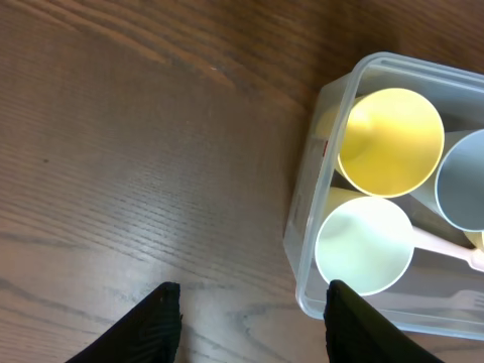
axial distance tip to the container at (448,300)	20 centimeters
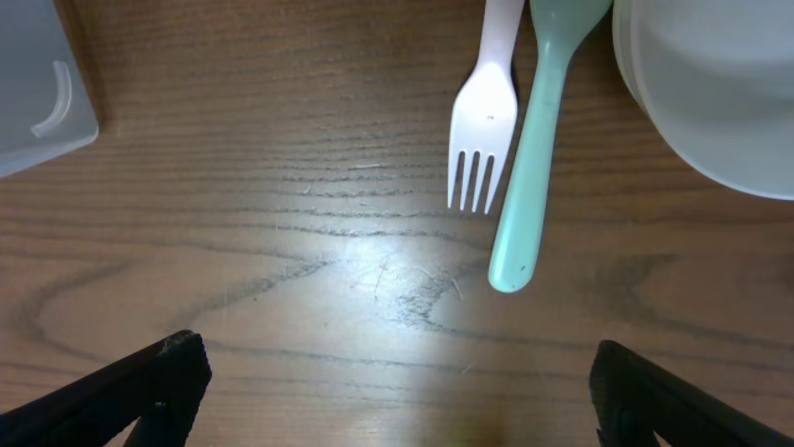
axial distance tip to the pale green spoon at (566,19)	9 centimeters
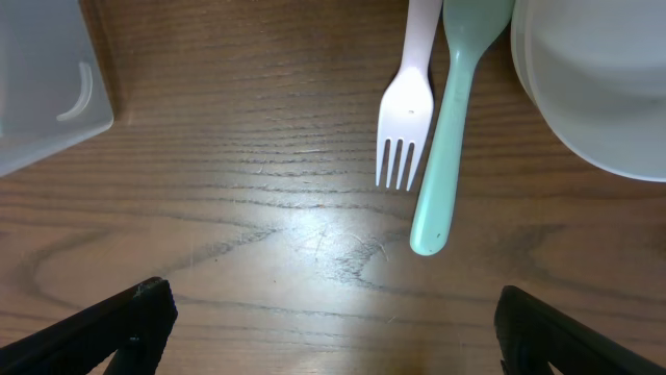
axial distance tip to the white fork at (408,103)	9 centimeters
